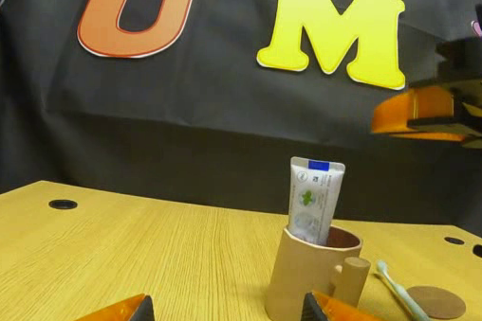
the tan cylindrical cup near (306, 261) observed depth (cm) = 23
the round brown coaster near (441, 304) observed depth (cm) = 28
the toothpaste near (315, 173) observed depth (cm) = 24
gripper opening for the toothpaste near (315, 173) (cm) = 4
